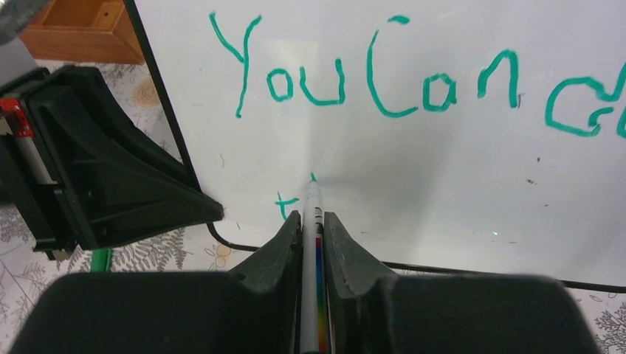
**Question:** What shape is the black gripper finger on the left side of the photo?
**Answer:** It is a wedge that tapers to a rounded tip.

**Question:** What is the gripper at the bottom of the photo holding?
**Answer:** A marker

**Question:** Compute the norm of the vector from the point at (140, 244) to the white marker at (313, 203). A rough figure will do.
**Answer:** Estimated: 20 cm.

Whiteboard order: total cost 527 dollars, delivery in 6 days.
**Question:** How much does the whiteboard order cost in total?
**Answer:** 527 dollars

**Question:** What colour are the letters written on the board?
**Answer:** Green

